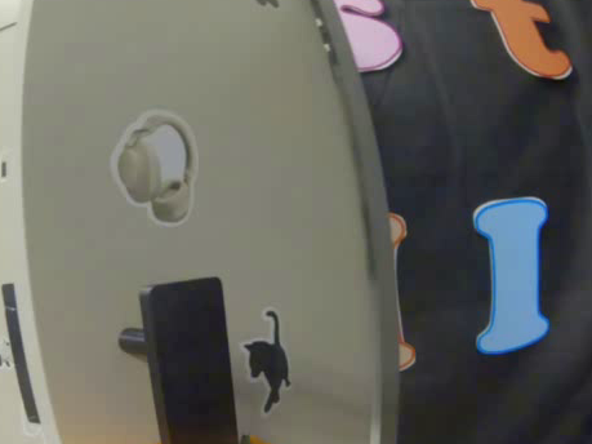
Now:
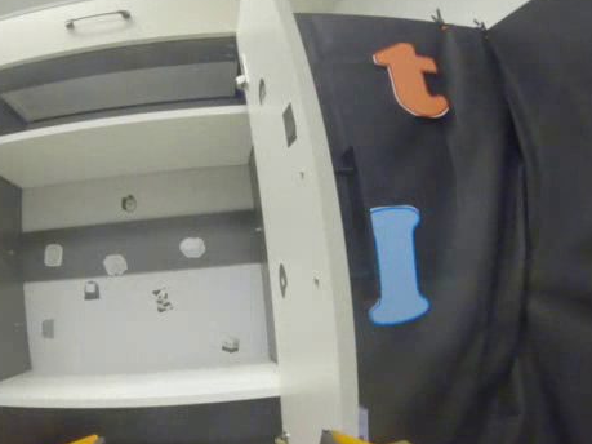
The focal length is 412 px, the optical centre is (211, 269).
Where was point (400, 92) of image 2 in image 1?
[512, 45]
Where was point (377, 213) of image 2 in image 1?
[492, 209]
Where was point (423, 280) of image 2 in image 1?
[546, 295]
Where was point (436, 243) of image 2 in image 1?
[566, 245]
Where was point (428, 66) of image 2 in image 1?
[539, 14]
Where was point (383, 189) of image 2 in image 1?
[497, 175]
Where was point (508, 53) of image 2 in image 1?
out of view
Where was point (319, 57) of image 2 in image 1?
out of view
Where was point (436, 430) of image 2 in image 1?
out of view
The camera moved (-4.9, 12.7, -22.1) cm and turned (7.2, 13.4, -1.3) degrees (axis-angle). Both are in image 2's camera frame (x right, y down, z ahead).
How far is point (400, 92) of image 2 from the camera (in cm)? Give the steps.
Match in image 1: (512, 45)
Lens distortion: too large to triangulate
Depth by eye ~ 98.3 cm
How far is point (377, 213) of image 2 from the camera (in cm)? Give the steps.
Match in image 1: (492, 209)
Lens distortion: too large to triangulate
Depth by eye ~ 96.1 cm
